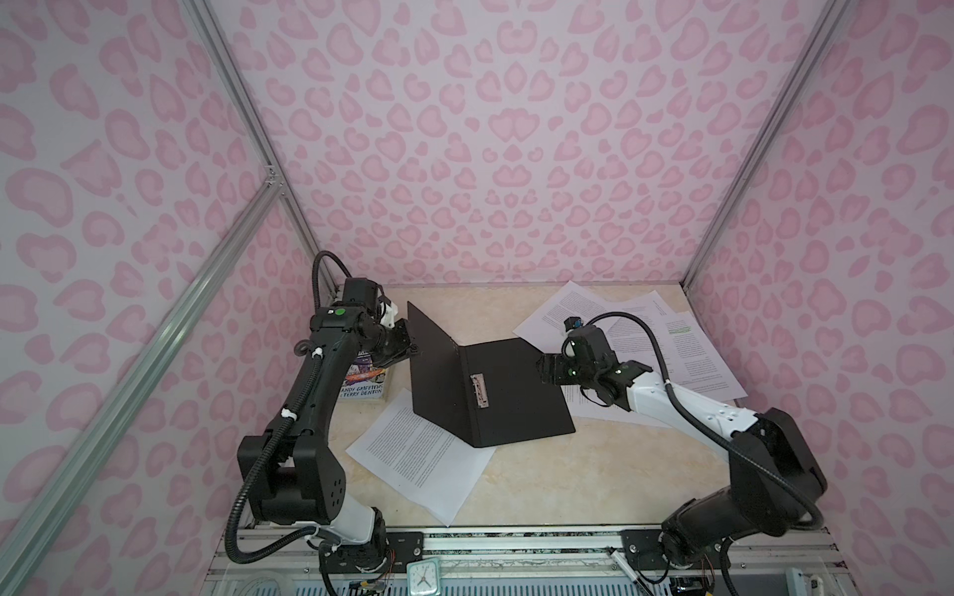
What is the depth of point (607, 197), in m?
1.030
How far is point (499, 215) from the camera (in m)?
1.075
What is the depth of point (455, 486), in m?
0.836
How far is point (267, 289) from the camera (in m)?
0.948
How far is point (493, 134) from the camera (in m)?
0.911
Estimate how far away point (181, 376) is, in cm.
68.3
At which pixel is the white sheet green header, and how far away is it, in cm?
(702, 366), 103.0 cm
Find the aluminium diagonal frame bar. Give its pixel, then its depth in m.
(148, 351), 0.595 m
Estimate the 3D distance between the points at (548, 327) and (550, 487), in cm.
45.8
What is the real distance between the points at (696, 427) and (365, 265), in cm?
104.2
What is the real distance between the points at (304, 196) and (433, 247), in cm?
37.5
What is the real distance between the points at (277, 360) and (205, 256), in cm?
34.3
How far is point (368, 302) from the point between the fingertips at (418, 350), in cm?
19.5
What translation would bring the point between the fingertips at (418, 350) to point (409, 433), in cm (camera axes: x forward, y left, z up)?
7.8, 3.7, -21.0
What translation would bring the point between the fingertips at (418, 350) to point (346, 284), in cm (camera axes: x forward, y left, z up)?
-17.1, 9.4, 13.3
